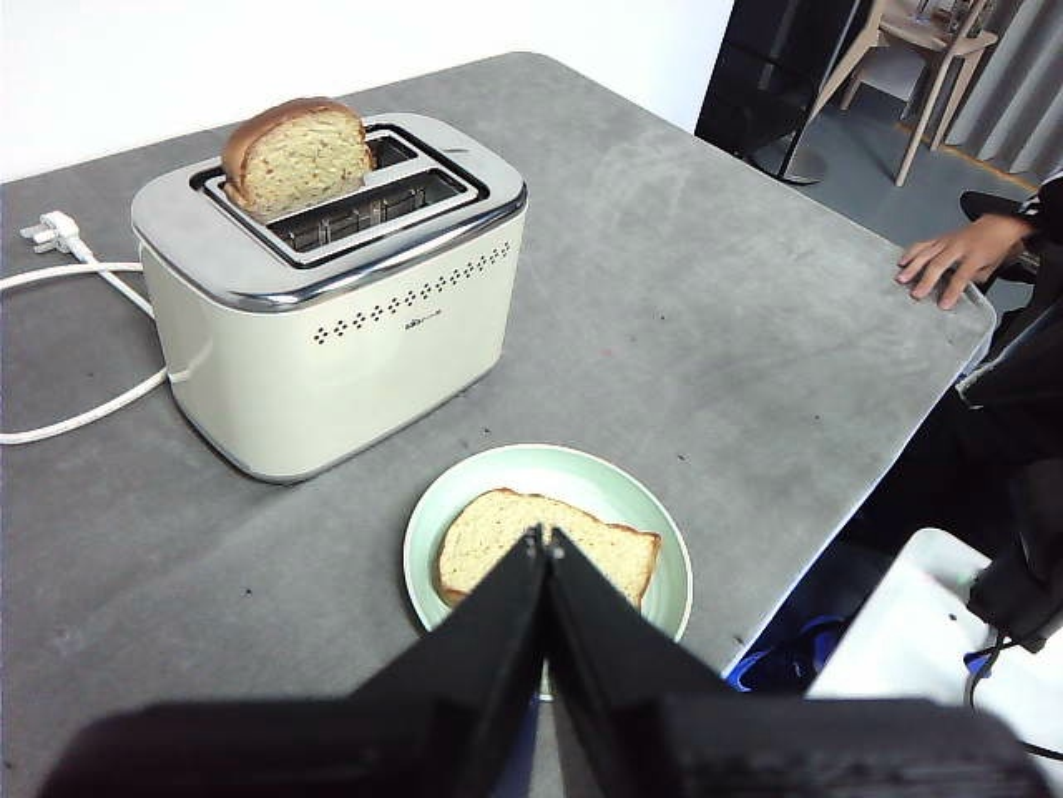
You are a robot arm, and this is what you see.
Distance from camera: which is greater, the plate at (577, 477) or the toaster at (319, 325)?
plate
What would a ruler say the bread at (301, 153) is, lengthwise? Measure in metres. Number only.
0.097
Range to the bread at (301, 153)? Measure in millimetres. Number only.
488
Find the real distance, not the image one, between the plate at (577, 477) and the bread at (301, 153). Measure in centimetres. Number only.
30.2
